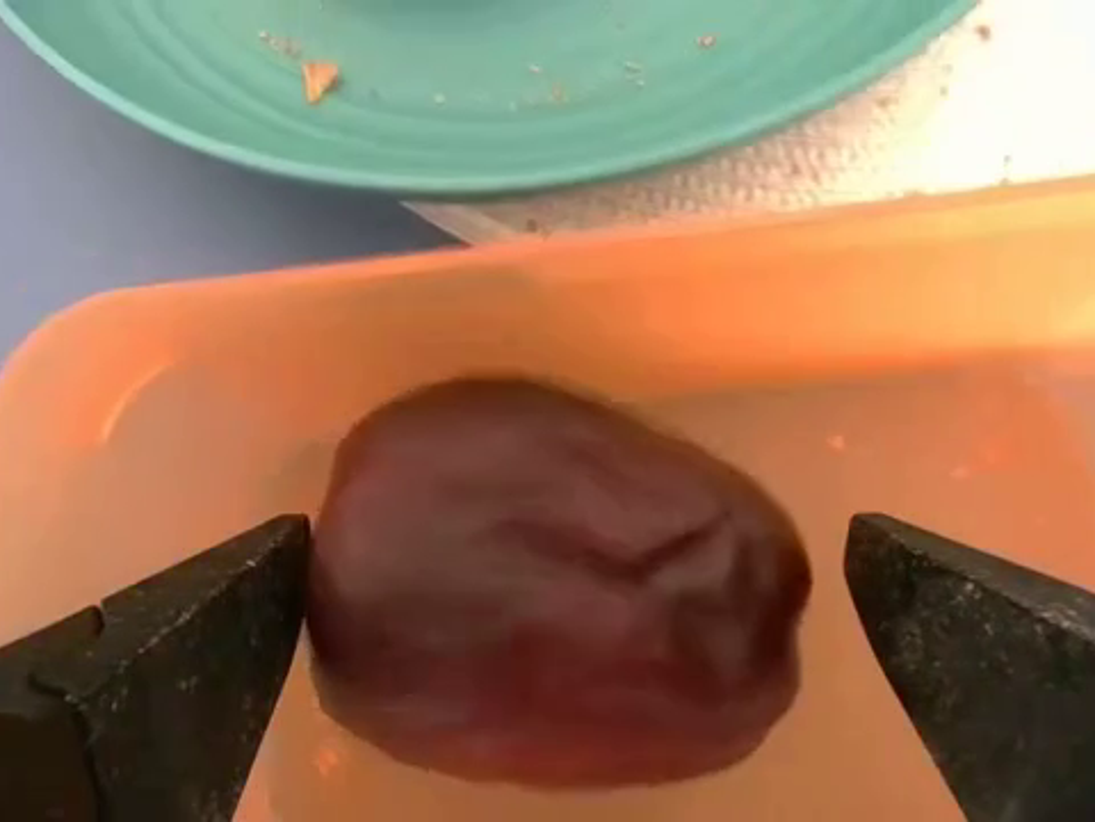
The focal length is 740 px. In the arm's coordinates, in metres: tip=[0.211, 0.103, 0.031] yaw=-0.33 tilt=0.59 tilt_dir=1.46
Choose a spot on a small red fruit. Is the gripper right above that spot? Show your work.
Small red fruit: at (557, 581)
Going straight down, the gripper lands at: (576, 542)
Offset right in the image ≈ -0.002 m
Offset up in the image ≈ -0.005 m
Image right, in the arm's axes = (cos(yaw), sin(yaw)) = (cos(-0.33), sin(-0.33)) = (0.946, -0.324)
Image up, in the arm's axes = (-sin(yaw), cos(yaw)) = (0.324, 0.946)
Move = offset right × image right + offset up × image up = -0.002 × (0.946, -0.324) + (-0.005) × (0.324, 0.946) = (-0.004, -0.004) m
Target = tip + move = (0.211, 0.103) + (-0.004, -0.004) = (0.207, 0.099) m
Length of the move = √((-0.004)² + (-0.004)²) = 0.006 m
Lined up (within 0.02 m)? 0.006 < 0.02, so yes
